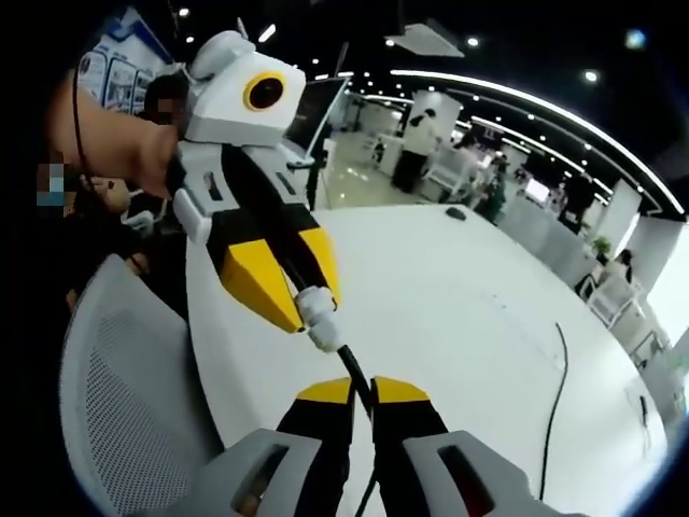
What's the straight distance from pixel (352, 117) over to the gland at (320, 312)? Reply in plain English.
Straight line: 5.97 m.
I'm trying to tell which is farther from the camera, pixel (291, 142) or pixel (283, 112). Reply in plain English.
The more distant is pixel (291, 142).
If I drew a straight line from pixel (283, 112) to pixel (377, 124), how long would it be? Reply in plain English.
My estimate is 5.70 m.
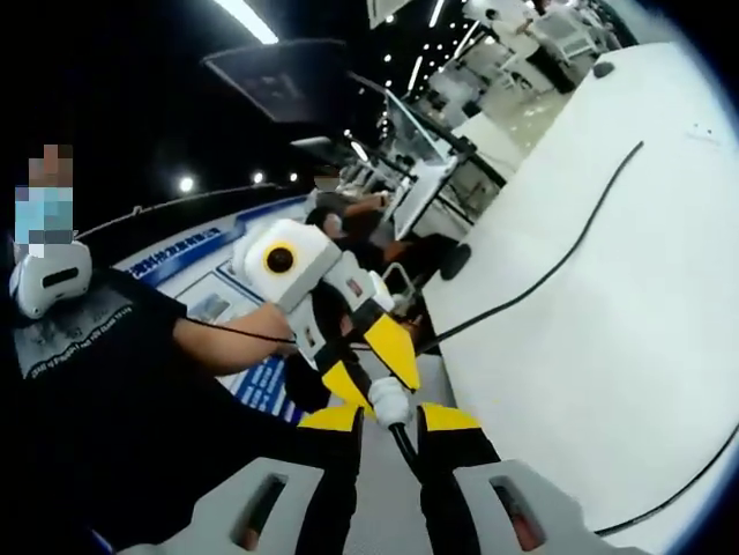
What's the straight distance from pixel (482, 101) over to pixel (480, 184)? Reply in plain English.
Straight line: 3.32 m.
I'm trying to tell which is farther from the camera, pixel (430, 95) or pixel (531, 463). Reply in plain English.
The more distant is pixel (430, 95).
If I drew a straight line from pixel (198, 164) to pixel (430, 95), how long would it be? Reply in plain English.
My estimate is 4.28 m.
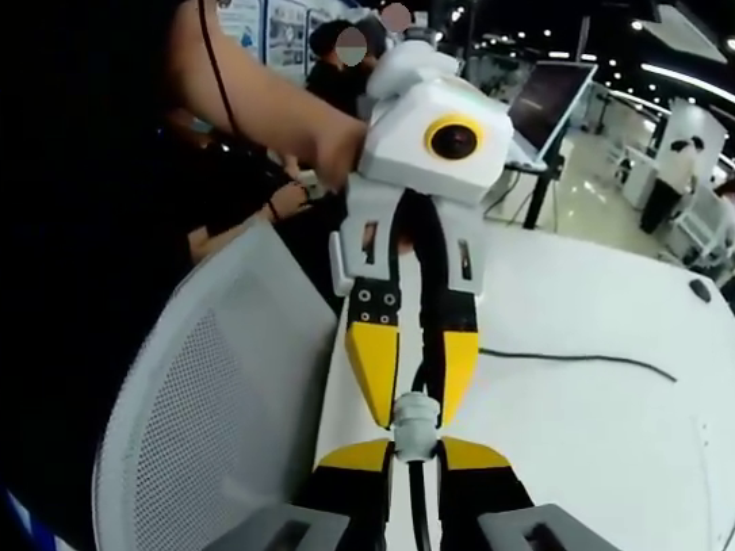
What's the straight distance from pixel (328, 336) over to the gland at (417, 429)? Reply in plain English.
Straight line: 0.26 m.
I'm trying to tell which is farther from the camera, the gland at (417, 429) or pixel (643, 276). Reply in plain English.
The more distant is pixel (643, 276).
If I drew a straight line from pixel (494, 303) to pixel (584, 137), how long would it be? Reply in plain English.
My estimate is 5.57 m.
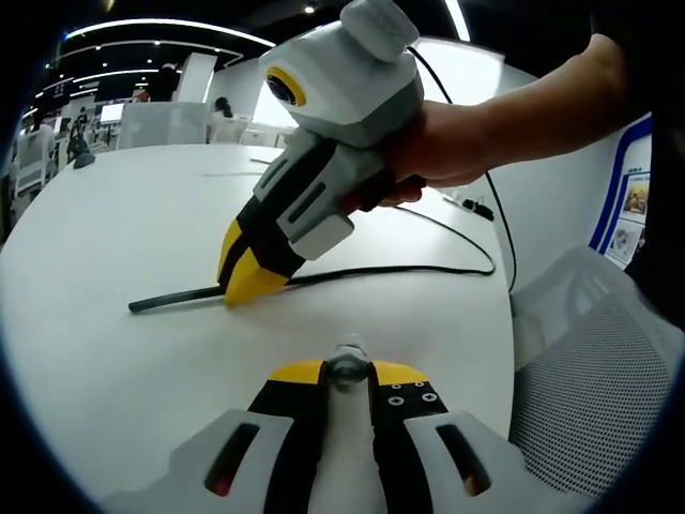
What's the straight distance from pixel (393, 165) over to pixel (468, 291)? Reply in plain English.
Straight line: 0.24 m.
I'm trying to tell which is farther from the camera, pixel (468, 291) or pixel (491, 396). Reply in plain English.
The more distant is pixel (468, 291).
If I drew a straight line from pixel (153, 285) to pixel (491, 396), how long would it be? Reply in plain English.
My estimate is 0.28 m.
